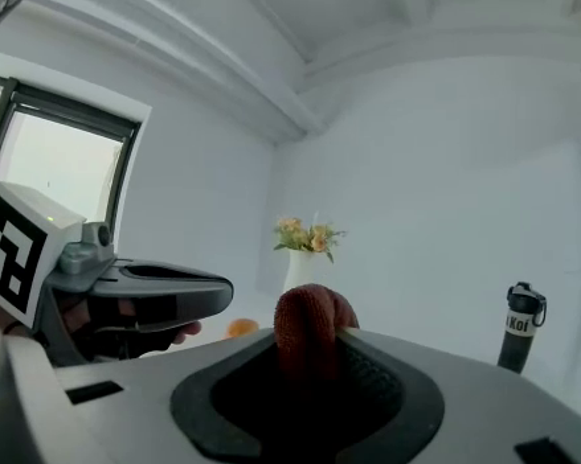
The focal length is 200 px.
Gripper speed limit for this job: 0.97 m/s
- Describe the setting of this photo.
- It is an indoor room with plain white walls, a white ceiling and a window on the left.
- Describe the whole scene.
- A dark red-brown, textured object sits at the gripper in the foreground, with another grey and black device carrying a black-and-white marker on the left. Behind them are a white vase of yellow and orange flowers, a round orange object and a dark bottle with a pale label. The room has white walls, a white ceiling with beams or pipes, and a dark-framed window.
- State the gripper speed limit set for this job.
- 0.97 m/s
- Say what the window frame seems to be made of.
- Dark metal or plastic
- Tell me the distance from the viewpoint to point column 289, row 234. Round it.
- 0.60 m.
- From where this photo was taken, how far away is point column 318, row 184? Round it.
- 1.40 m.
- For the point at pixel column 307, row 312 and point column 171, row 189, which is farther from the camera?
- Point column 171, row 189.
